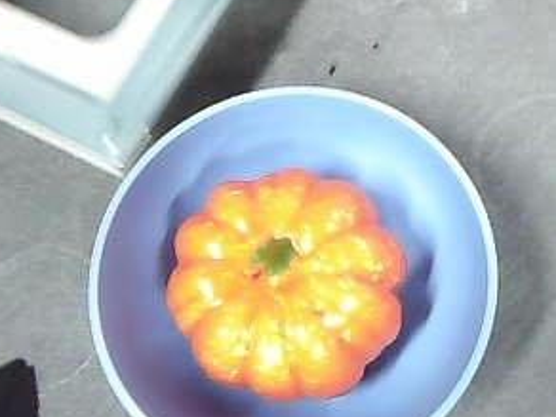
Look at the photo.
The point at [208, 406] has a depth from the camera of 31cm.
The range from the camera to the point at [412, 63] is 37cm.
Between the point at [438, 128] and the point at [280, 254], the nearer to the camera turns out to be the point at [280, 254].
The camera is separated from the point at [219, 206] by 30cm.
